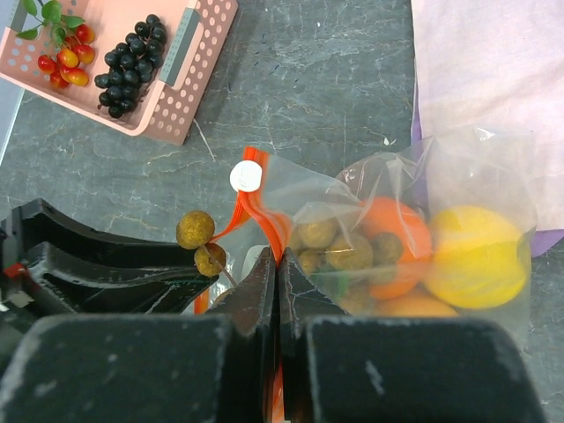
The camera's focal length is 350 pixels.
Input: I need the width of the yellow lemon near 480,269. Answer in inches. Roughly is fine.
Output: 3 inches
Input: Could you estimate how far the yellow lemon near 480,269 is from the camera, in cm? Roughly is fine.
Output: Close to 29 centimetres.
